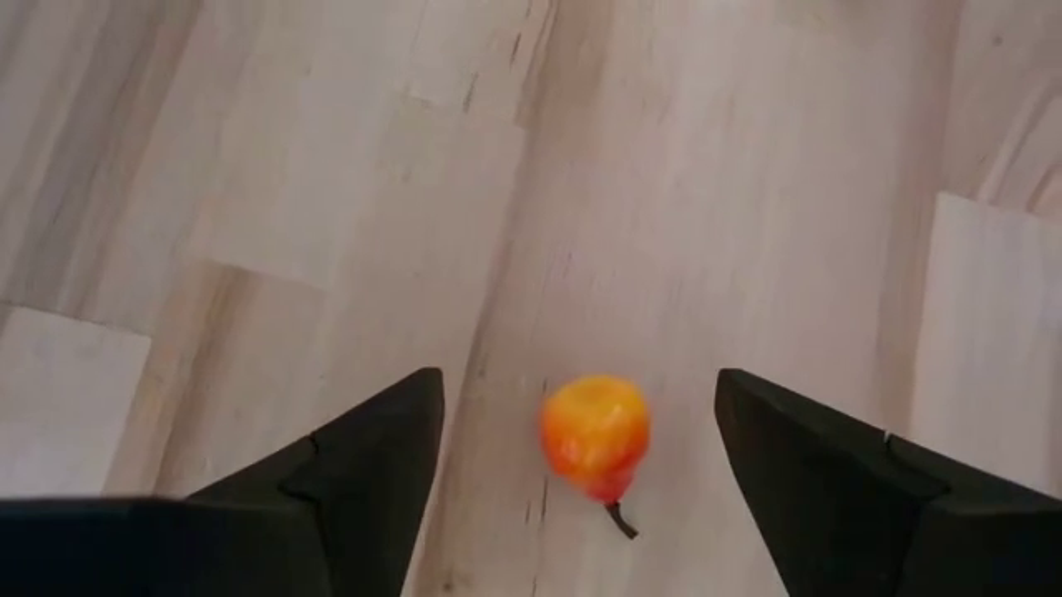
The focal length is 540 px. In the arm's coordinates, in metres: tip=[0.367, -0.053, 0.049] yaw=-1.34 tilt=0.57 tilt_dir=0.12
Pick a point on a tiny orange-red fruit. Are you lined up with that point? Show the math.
Tiny orange-red fruit: at (596, 435)
Going straight down, the gripper lands at: (566, 402)
Gap right in the image ≈ 0.007 m
Gap up in the image ≈ -0.009 m
Image right, in the arm's axes = (cos(yaw), sin(yaw)) = (cos(-1.34), sin(-1.34)) = (0.229, -0.973)
Image up, in the arm's axes = (-sin(yaw), cos(yaw)) = (0.973, 0.229)
Move = gap right × image right + gap up × image up = 0.007 × (0.229, -0.973) + (-0.009) × (0.973, 0.229) = (-0.007, -0.009) m
New position = tip + move = (0.367, -0.053) + (-0.007, -0.009) = (0.360, -0.062) m
Length of the move = √((-0.007)² + (-0.009)²) = 0.011 m
Lined up (within 0.02 m)? 0.011 < 0.02, so yes
